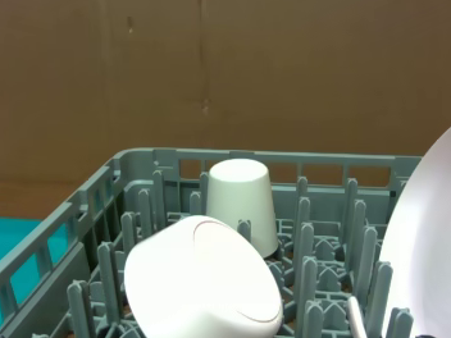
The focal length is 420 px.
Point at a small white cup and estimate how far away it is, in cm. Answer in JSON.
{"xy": [238, 201], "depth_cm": 39.0}
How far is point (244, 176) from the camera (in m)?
0.391
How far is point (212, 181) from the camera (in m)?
0.401
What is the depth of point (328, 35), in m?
0.524
